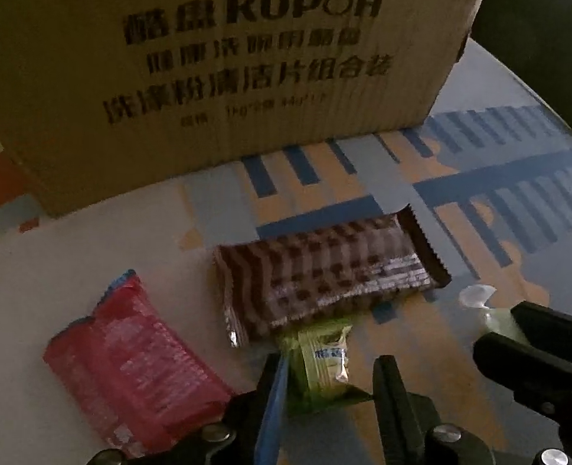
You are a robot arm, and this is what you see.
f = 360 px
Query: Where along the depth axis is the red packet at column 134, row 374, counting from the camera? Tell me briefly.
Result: Maybe 11.5 centimeters.
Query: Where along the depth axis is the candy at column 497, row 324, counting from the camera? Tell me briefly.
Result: Maybe 11.8 centimeters.
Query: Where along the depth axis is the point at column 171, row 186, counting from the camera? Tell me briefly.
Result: Maybe 18.2 centimeters.
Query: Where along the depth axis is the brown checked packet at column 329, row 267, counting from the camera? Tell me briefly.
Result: Maybe 14.9 centimeters.
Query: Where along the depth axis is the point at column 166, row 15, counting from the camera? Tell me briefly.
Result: Maybe 11.0 centimeters.
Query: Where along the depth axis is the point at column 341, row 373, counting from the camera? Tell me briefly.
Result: Maybe 11.5 centimeters.
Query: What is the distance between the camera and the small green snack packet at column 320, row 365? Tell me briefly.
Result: Maybe 11.7 centimeters.
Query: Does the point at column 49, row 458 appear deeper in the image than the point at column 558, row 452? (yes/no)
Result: Yes.
